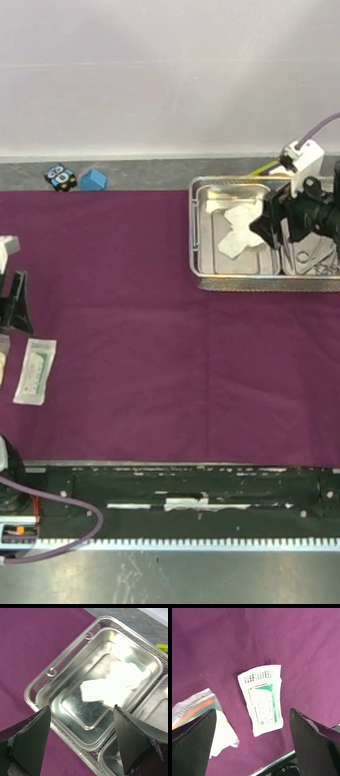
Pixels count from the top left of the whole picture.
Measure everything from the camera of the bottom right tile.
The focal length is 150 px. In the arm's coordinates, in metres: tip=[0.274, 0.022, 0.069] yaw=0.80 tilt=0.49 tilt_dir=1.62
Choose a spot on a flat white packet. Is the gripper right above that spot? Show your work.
Flat white packet: pixel (262, 700)
Spot straight below the gripper: (235, 683)
Offset right in the image ≈ 0.038 m
Offset up in the image ≈ -0.034 m
Image right, in the arm's axes = (cos(yaw), sin(yaw)) = (cos(0.80), sin(0.80)) = (0.697, 0.717)
Image up, in the arm's axes = (-sin(yaw), cos(yaw)) = (-0.717, 0.697)
Move = offset right × image right + offset up × image up = 0.038 × (0.697, 0.717) + (-0.034) × (-0.717, 0.697) = (0.051, 0.004) m
Target = tip + move = (0.274, 0.022) + (0.051, 0.004) = (0.325, 0.026) m
Distance to move = √(0.051² + 0.004²) = 0.051 m
Lined up (within 0.02 m)? 0.051 ≥ 0.02, so no
